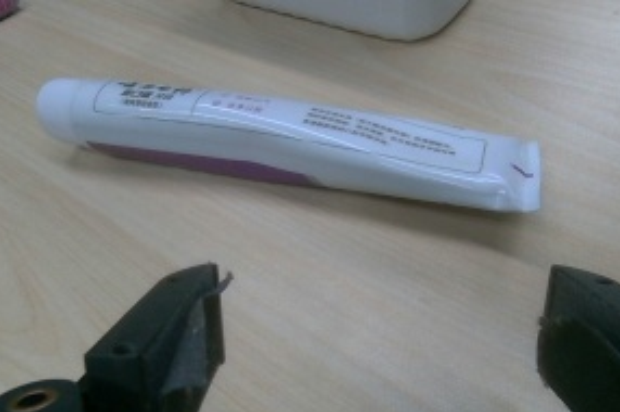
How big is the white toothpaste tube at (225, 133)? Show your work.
Actual span ~ 19.7 cm
Edges: (38, 109), (541, 174)
Apparent span = sqrt((541 - 38)**2 + (174 - 109)**2) = 507 px
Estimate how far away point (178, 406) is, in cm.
7.5
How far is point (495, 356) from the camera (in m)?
0.137
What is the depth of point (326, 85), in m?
0.217
